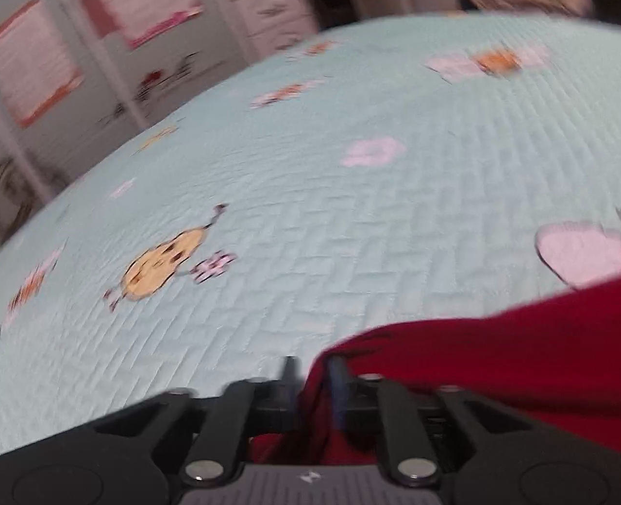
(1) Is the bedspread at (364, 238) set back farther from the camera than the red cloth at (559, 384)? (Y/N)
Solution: Y
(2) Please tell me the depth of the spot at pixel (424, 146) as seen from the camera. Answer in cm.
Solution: Around 28.8 cm.
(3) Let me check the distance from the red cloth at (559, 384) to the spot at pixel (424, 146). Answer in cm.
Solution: That's roughly 23.3 cm.
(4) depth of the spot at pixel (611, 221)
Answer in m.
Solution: Estimated at 0.156 m.
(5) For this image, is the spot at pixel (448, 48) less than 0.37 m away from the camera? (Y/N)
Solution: N
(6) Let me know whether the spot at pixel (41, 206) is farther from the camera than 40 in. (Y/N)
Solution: Y
